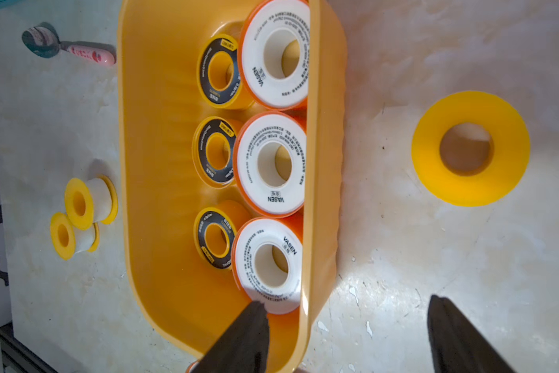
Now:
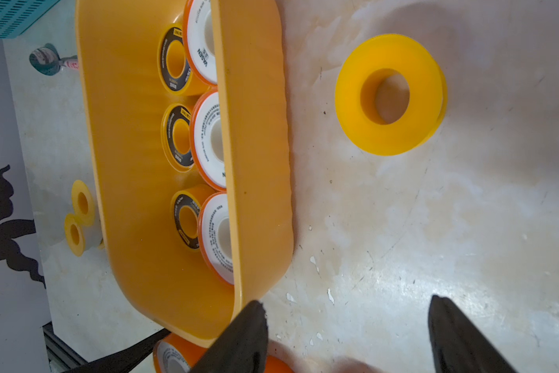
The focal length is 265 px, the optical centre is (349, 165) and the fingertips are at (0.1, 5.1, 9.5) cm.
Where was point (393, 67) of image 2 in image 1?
[480, 123]
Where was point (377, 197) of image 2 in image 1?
[433, 237]
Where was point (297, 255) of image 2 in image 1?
[335, 285]
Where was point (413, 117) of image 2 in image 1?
[494, 174]
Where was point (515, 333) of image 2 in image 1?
out of view
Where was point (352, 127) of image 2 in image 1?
[427, 172]
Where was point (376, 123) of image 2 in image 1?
[452, 172]
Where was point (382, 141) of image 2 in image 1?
[459, 192]
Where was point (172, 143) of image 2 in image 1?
[204, 156]
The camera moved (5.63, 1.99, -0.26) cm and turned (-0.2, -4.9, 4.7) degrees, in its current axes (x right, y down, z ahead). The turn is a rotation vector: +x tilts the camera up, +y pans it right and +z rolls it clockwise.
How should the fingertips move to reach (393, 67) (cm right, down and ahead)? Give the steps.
Match in image 1: (480, 123)
Lens distortion: small
Corrected for the turn = (480, 123) rotated by (0.2, 4.9, -4.7) degrees = (505, 108)
Shift in x = 505 − 393 = 112 px
Pixels from centre = 505 − 349 = 156 px
Depth = (focal length × move right − pixels from centre × move ahead) / shift = (265 × 5.63 − 156 × (-0.26)) / 112 = (1491.95 − (-40.56)) / 112 = 1532.51 / 112 = 13.7 cm
Right of the camera ≈ 2.3 cm
Down from the camera ≈ -4.7 cm
From the fingertips = (right, down, depth) − fingertips = (2.3, -4.7, 13.7) − (0.1, 5.1, 9.5) = (2.2, -9.8, 4.2) cm
Between the fingers? no
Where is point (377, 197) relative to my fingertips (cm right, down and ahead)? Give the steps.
Match in image 1: (433, 237)
Lens distortion: small
Corrected for the turn = (433, 237) rotated by (0.2, 4.9, -4.7) degrees = (464, 230)
Shift in x = 464 − 377 = 87 px
Pixels from centre = 464 − 349 = 115 px
Depth = (focal length × move right − pixels from centre × move ahead) / shift = (265 × 5.63 − 115 × (-0.26)) / 87 = (1491.95 − (-29.9)) / 87 = 1521.85 / 87 = 17.5 cm
Right of the camera = (x − centre x) × depth / focal length = (377 − 349) × 17.5 / 265 = 1.8 cm
Down from the camera = (y − centre y) × depth / focal length = (197 − 165) × 17.5 / 265 = 2.1 cm
From the fingertips = (right, down, depth) − fingertips = (1.8, 2.1, 17.5) − (0.1, 5.1, 9.5) = (1.7, -3.0, 8.0) cm
Between the fingers? no
